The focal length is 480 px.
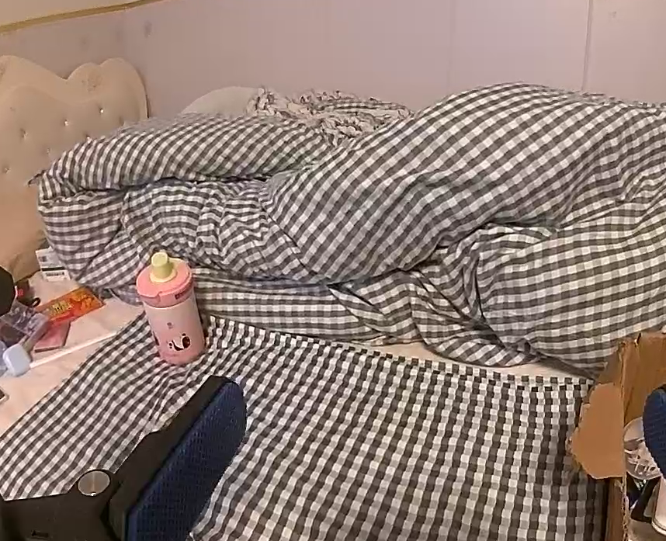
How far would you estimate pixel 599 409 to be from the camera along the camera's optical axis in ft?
1.11

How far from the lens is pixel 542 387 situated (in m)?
0.55

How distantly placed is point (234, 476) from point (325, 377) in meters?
0.20

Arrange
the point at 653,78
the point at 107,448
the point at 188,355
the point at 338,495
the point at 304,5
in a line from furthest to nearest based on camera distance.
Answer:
the point at 304,5 > the point at 653,78 > the point at 188,355 > the point at 107,448 > the point at 338,495

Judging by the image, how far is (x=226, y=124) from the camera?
79.8cm

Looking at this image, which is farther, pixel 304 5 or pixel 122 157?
pixel 304 5

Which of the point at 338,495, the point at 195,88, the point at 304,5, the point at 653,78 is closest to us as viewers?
the point at 338,495

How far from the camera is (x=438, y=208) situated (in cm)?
55.6

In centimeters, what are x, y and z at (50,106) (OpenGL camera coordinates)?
(-101.0, 52.1, -137.6)

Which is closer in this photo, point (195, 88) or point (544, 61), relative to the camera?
point (544, 61)

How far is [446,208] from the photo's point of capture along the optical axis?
55.3 centimetres

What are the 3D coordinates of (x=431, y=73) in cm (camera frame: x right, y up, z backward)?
(27.2, 58.2, -131.1)

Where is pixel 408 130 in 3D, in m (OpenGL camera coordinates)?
(0.088, 0.170, -0.560)

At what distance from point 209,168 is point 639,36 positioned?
1.15m

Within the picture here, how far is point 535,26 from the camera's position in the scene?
1118 mm

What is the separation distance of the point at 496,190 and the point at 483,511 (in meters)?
0.36

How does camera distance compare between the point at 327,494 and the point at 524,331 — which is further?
the point at 524,331

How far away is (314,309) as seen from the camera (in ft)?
2.28

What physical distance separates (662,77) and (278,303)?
117.6cm

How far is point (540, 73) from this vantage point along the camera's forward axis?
1.17 meters

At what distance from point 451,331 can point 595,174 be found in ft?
0.96

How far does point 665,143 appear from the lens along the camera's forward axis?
51.1 cm

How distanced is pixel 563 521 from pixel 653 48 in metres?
1.24
